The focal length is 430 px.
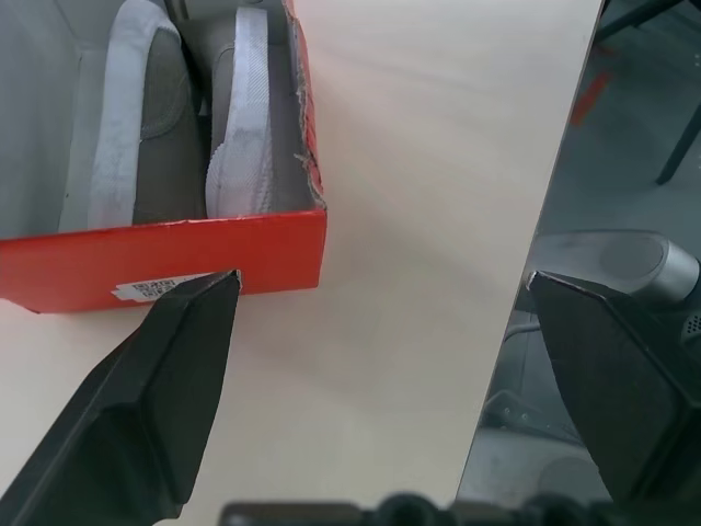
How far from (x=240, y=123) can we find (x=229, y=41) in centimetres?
7.2

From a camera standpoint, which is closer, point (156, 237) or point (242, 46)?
point (156, 237)

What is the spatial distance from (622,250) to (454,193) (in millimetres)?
271

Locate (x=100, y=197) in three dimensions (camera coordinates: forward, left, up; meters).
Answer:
(0.171, 0.099, 0.027)

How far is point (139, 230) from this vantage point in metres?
0.153

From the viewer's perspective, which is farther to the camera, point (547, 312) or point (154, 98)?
point (154, 98)

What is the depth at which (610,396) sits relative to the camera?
0.070m

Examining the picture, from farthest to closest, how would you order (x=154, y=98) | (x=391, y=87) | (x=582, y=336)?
(x=391, y=87), (x=154, y=98), (x=582, y=336)

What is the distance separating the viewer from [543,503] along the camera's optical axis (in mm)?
65

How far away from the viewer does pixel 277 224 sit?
16.1 cm

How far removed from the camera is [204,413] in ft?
0.258

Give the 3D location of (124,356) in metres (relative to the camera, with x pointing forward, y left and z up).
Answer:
(0.065, 0.034, -0.014)

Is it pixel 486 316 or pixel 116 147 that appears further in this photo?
pixel 486 316

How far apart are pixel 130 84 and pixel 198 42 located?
7.2 cm

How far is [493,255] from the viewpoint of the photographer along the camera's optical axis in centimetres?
24.9

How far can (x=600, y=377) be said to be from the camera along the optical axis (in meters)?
0.073

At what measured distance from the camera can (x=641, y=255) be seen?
16.44 inches

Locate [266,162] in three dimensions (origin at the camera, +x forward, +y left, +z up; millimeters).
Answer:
(183, 35, 43)

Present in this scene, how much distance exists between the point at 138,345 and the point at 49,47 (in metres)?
0.227

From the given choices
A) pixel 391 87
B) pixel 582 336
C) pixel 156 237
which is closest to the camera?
pixel 582 336

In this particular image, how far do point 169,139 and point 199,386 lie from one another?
15.1 centimetres

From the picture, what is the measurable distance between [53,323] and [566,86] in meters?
0.358

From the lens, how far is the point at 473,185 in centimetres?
26.8
